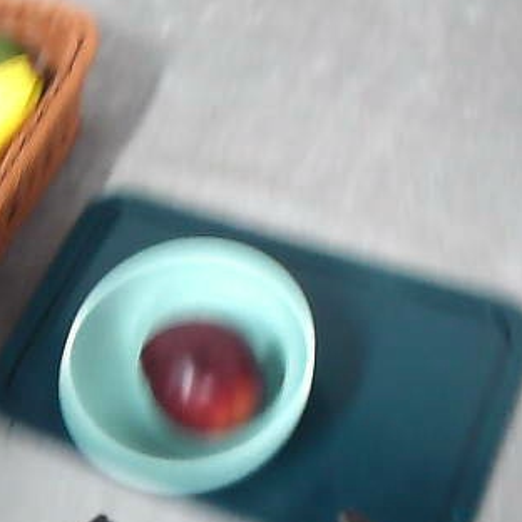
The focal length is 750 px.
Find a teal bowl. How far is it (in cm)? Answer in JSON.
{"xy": [193, 276], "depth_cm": 37.8}
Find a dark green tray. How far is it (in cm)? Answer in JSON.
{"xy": [422, 360], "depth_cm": 38.9}
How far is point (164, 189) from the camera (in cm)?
46.4
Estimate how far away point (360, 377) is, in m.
0.392
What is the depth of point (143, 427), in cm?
38.6
